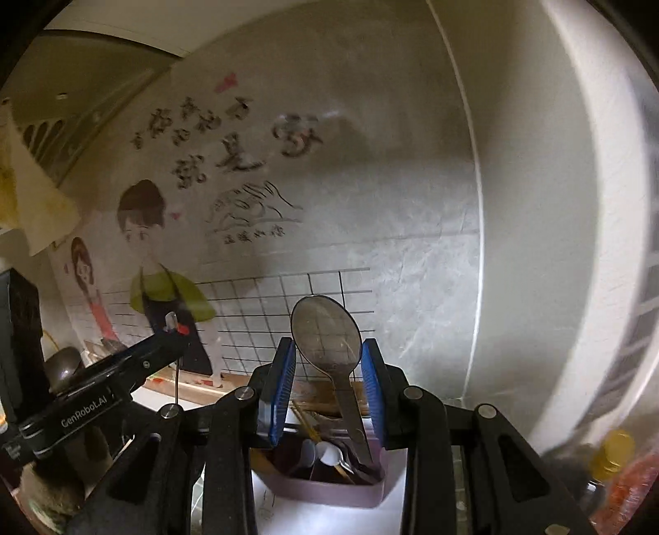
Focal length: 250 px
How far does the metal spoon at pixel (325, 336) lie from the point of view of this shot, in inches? ~5.4in
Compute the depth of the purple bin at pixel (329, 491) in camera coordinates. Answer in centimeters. ~24.2cm
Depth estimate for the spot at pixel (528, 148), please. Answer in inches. ~4.9in
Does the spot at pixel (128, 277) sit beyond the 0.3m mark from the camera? yes
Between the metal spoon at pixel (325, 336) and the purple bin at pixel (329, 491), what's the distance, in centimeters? ~26.5cm
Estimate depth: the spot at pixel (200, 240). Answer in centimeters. ~34.3cm
